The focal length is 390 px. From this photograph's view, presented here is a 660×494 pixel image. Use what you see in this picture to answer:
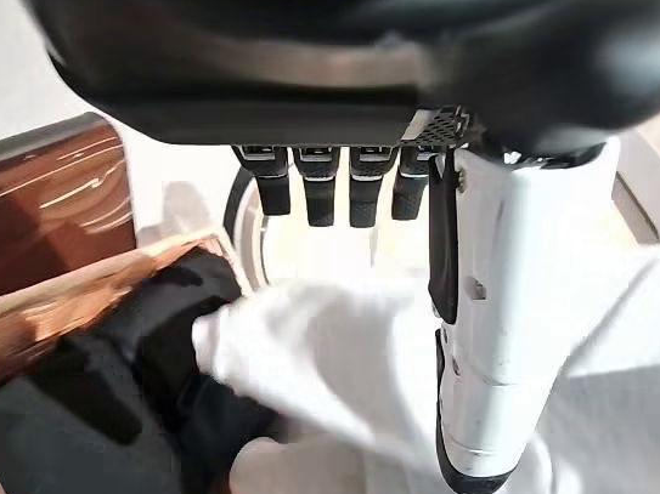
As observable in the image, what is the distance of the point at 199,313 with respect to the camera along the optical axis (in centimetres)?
33.0

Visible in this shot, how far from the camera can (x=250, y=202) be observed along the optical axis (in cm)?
52.2

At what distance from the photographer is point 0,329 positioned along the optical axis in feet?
0.76

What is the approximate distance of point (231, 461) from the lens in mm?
308
